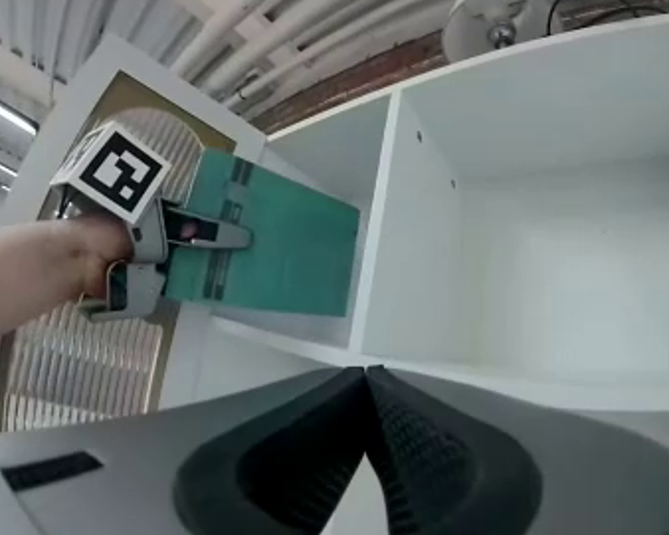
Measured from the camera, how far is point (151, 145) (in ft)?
1.217

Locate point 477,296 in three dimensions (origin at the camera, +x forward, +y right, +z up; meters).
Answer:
(0.423, 0.214, -0.047)

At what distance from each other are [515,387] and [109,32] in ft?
2.024

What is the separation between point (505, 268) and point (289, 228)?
31.7cm

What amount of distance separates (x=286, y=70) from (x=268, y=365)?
3.615 ft

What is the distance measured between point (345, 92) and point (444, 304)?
89.8cm

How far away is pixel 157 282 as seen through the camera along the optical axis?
27.8 cm

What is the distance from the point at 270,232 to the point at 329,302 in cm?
13.7

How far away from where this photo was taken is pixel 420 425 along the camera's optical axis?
0.074 meters

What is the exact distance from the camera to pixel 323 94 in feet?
3.483

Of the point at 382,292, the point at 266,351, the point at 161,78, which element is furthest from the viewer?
the point at 266,351

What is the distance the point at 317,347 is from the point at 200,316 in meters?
0.227

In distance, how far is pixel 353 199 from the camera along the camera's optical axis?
0.637 metres

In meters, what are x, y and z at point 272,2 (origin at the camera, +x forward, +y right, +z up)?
(1.046, -0.315, 1.183)

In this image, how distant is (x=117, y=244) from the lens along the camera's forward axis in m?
0.241

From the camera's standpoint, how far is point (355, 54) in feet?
3.173

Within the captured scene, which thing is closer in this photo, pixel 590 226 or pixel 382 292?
pixel 382 292

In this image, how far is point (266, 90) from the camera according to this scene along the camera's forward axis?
1.219 m

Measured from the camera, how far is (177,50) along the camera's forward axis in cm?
146.8

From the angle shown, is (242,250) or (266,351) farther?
(266,351)

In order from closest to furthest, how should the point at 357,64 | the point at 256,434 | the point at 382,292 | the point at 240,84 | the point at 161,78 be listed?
the point at 256,434 < the point at 382,292 < the point at 161,78 < the point at 357,64 < the point at 240,84

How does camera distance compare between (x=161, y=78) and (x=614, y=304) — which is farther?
(x=161, y=78)

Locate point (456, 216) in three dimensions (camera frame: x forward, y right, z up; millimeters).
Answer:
(436, 189, 76)
